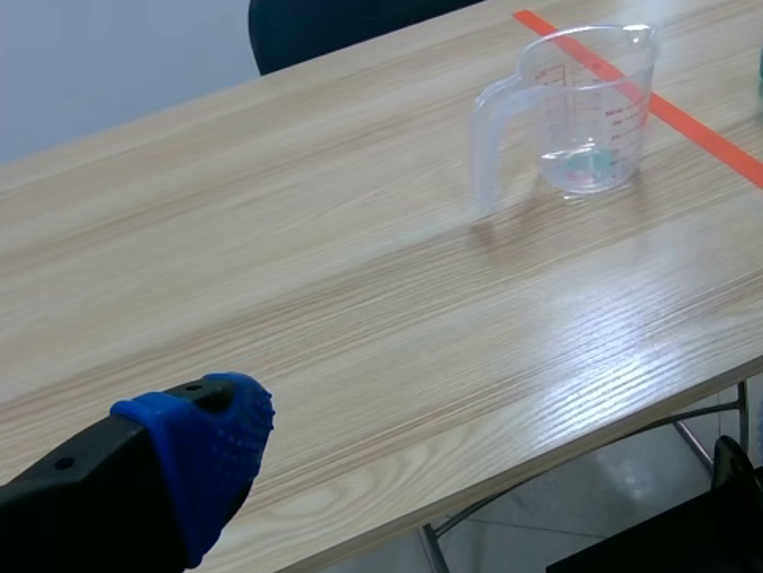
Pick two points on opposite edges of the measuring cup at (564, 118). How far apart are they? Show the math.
Physical size ≈ 11.0 cm
Edges: (549, 35), (579, 193)
Size in pixels = √((579 − 549)² + (193 − 35)²) = 161 px
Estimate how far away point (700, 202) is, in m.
0.419
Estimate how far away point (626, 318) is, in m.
0.362
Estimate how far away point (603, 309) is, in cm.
36.9
